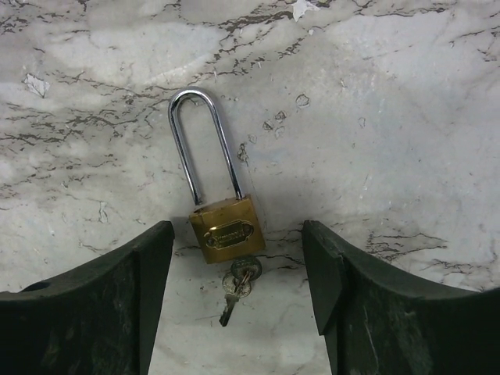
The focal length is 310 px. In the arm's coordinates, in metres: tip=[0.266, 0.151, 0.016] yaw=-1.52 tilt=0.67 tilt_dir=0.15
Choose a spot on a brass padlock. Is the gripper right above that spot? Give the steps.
Brass padlock: at (226, 226)
Spot straight below the gripper: (237, 226)
Offset right in the image ≈ -0.004 m
Offset up in the image ≈ 0.003 m
Image right, in the arm's axes = (cos(yaw), sin(yaw)) = (cos(-1.52), sin(-1.52)) = (0.051, -0.999)
Image up, in the arm's axes = (-sin(yaw), cos(yaw)) = (0.999, 0.051)
Move = offset right × image right + offset up × image up = -0.004 × (0.051, -0.999) + 0.003 × (0.999, 0.051) = (0.003, 0.004) m
New position = tip + move = (0.266, 0.151) + (0.003, 0.004) = (0.269, 0.155) m
Length of the move = √(0.003² + 0.004²) = 0.005 m
Lined up (within 0.02 m)? 0.005 < 0.02, so yes
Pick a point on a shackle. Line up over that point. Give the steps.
Shackle: at (191, 91)
Spot straight below the gripper: (237, 226)
Offset right in the image ≈ -0.019 m
Offset up in the image ≈ 0.063 m
Image right, in the arm's axes = (cos(yaw), sin(yaw)) = (cos(-1.52), sin(-1.52)) = (0.051, -0.999)
Image up, in the arm's axes = (-sin(yaw), cos(yaw)) = (0.999, 0.051)
Move = offset right × image right + offset up × image up = -0.019 × (0.051, -0.999) + 0.063 × (0.999, 0.051) = (0.062, 0.022) m
New position = tip + move = (0.266, 0.151) + (0.062, 0.022) = (0.328, 0.173) m
Length of the move = √(0.062² + 0.022²) = 0.066 m
Lined up before the move (within 0.02 m)? 0.066 ≥ 0.02, so no
